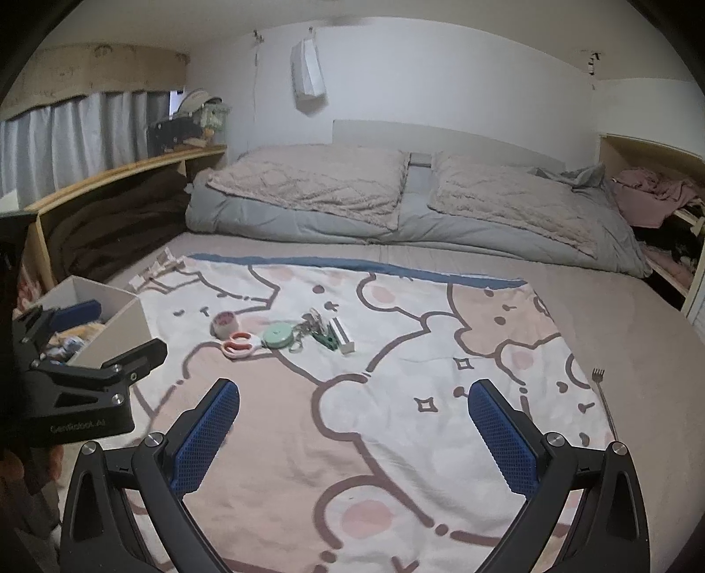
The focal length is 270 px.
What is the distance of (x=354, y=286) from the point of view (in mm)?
541

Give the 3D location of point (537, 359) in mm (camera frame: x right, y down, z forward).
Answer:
(300, 92, 367)

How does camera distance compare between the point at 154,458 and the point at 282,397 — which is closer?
the point at 154,458

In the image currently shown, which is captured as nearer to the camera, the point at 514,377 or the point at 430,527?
the point at 430,527

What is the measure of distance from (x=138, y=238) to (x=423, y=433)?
2.922ft

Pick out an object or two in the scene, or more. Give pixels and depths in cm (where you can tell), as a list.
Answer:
- fork [602,397]
- tape measure [279,335]: 41.4 cm
- scissors [241,345]: 40.4 cm

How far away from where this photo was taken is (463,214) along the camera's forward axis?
80.5cm

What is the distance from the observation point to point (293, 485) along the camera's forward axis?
22.1cm

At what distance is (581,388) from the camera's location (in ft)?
0.966

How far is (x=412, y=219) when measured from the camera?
0.819 meters

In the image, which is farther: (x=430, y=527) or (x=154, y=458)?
(x=430, y=527)

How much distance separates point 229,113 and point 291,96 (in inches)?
13.26

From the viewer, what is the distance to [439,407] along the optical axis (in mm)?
311

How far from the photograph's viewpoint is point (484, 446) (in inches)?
10.00

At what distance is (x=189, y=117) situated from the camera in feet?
2.719

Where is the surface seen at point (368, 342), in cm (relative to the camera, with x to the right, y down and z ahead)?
(2.2, 6.1, 42.2)

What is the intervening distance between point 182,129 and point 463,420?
4.683 feet

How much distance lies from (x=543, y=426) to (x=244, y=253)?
809mm
